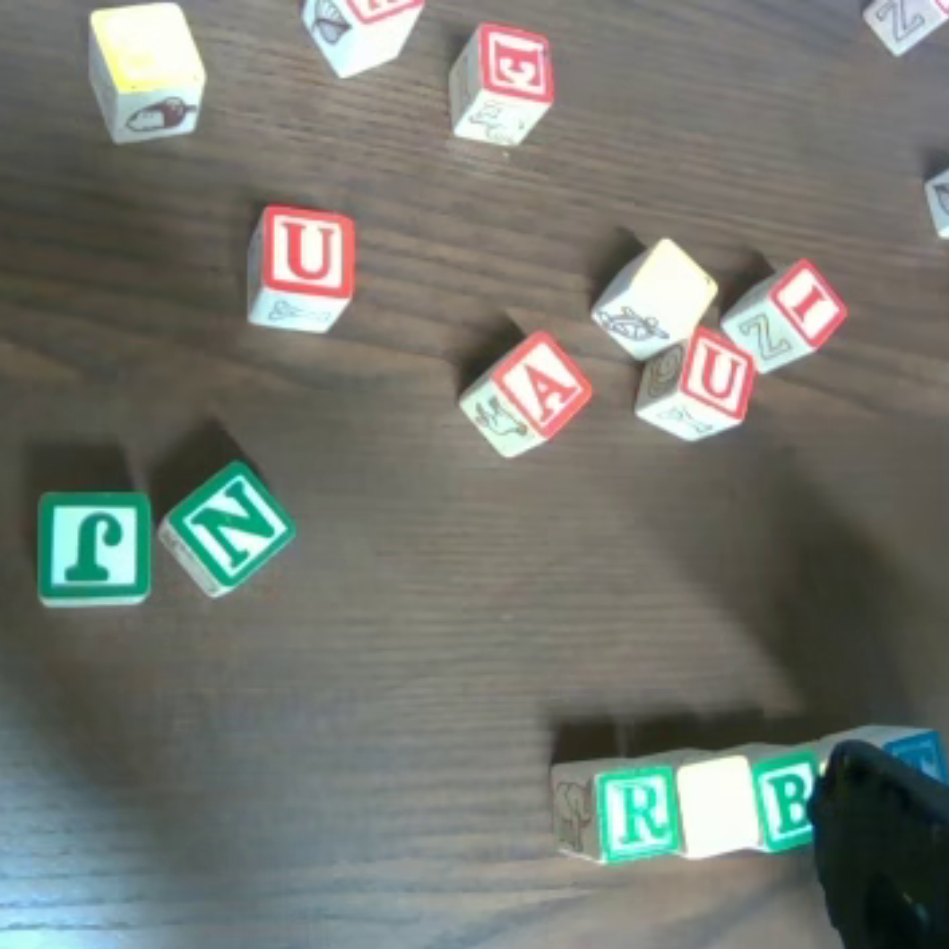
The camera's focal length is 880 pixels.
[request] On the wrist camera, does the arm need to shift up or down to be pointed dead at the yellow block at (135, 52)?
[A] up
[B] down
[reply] A
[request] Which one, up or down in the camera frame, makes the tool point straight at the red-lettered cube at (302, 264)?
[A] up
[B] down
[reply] A
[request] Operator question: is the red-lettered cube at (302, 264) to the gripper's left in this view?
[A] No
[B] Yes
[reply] B
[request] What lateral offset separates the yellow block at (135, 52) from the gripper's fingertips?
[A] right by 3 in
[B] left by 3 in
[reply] B
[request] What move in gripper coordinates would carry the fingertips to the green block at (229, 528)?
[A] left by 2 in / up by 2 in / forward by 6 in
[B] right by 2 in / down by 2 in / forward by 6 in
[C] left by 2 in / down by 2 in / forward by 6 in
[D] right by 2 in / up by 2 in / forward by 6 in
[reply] C
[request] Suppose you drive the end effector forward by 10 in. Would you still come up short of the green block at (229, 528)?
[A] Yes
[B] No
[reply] B
